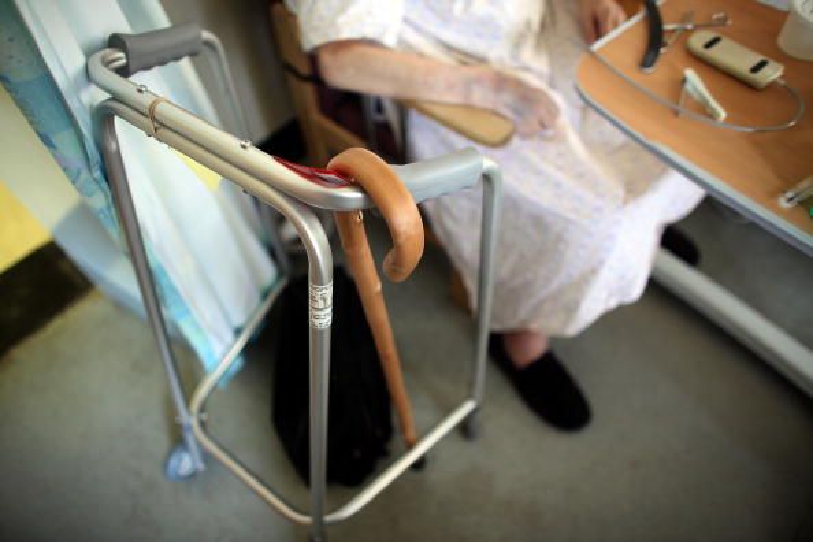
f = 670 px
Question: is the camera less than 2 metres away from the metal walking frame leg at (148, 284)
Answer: yes

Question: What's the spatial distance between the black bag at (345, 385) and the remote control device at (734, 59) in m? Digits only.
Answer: 0.99

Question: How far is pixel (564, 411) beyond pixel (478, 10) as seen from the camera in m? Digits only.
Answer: 0.26

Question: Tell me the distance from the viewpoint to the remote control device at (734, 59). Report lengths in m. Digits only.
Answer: 1.21

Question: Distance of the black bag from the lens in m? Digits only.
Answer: 1.46

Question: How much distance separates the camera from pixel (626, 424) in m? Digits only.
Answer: 1.69

